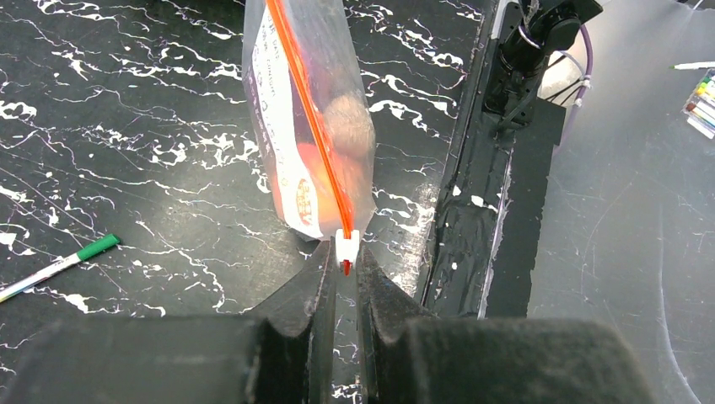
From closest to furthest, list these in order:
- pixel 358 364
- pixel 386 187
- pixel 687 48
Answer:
1. pixel 358 364
2. pixel 386 187
3. pixel 687 48

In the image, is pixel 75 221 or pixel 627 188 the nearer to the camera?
pixel 75 221

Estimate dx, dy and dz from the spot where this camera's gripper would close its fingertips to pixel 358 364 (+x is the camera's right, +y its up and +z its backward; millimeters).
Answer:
(10, -151, -239)

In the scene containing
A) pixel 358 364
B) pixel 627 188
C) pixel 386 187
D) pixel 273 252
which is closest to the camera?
pixel 358 364

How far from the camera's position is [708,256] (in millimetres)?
466

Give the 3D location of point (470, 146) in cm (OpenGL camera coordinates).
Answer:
(15.7, 7.8, -47.8)

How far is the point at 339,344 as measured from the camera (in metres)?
0.392

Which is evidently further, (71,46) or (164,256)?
(71,46)

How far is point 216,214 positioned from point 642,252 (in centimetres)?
53.0

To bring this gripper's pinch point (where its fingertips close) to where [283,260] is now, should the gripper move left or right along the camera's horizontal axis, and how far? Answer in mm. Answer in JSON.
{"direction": "left", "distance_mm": 74}

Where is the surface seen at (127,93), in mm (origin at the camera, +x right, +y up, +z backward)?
(-282, 141, -455)

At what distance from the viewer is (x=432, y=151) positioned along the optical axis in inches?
18.52

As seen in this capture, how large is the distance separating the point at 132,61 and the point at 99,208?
0.657 ft

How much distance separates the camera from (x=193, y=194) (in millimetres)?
425

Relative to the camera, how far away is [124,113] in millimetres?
447

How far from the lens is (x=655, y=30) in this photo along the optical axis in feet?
1.856

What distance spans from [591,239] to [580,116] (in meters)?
0.177

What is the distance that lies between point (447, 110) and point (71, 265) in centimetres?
48.2

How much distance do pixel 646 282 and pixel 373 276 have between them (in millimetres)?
503

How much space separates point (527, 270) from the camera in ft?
1.424

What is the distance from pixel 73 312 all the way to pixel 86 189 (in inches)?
5.39

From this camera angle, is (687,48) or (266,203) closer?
(266,203)

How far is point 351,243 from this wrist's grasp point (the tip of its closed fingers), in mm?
7

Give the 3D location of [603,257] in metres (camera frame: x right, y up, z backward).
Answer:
(0.315, -0.065, -0.451)

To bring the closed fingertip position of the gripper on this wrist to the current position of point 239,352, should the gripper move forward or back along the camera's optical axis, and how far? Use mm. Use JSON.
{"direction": "back", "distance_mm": 113}

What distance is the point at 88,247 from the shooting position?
15.31 inches

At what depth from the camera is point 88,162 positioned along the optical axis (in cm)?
42.5
